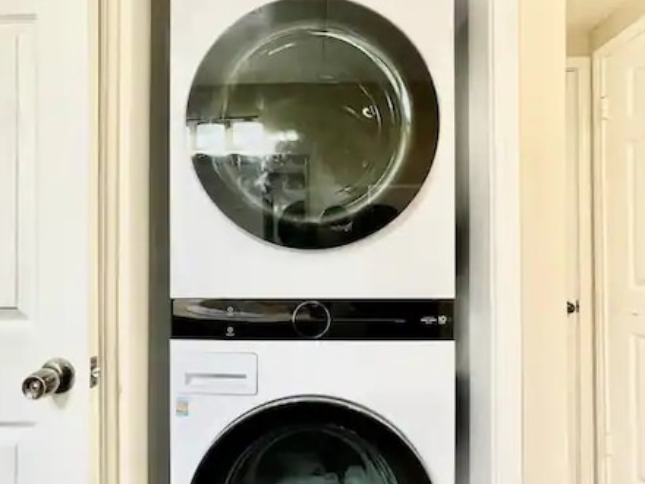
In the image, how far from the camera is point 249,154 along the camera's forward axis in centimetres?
146

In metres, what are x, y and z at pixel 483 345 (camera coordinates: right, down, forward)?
(0.36, 0.23, 1.42)

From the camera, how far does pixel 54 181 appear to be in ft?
3.95

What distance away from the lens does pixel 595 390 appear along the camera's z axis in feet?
9.35

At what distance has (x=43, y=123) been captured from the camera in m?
1.21

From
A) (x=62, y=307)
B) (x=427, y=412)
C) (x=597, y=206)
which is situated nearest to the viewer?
(x=62, y=307)

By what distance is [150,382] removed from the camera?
161 centimetres

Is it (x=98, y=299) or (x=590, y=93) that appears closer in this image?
(x=98, y=299)

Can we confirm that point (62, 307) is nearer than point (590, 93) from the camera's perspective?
Yes

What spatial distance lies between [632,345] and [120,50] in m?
2.28

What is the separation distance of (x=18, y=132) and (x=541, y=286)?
1.12 m

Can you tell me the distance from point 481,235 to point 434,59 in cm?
41

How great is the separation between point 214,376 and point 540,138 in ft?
2.92

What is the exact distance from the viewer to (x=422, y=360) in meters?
1.42

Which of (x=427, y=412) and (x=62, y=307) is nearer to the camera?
(x=62, y=307)

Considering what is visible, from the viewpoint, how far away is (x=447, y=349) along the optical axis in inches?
56.2

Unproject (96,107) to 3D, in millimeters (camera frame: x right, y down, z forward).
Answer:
(-451, -266, 1241)

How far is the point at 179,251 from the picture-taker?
56.8 inches

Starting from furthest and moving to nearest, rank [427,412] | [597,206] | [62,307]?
1. [597,206]
2. [427,412]
3. [62,307]

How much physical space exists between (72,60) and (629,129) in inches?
89.7

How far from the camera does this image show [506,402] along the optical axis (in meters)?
1.33

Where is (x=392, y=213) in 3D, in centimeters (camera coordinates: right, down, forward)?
(16, -6, 142)

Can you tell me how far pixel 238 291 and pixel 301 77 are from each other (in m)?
0.52
